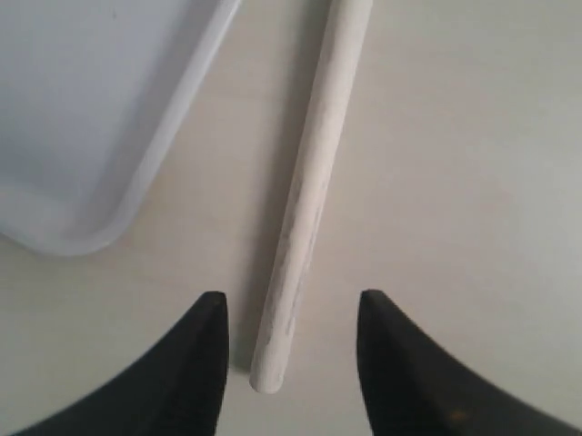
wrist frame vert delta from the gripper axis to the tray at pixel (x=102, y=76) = 5.8 centimetres up.
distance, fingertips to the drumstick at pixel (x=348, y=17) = 10.9 centimetres.
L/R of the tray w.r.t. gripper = Left.
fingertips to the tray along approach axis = 7.3 centimetres.
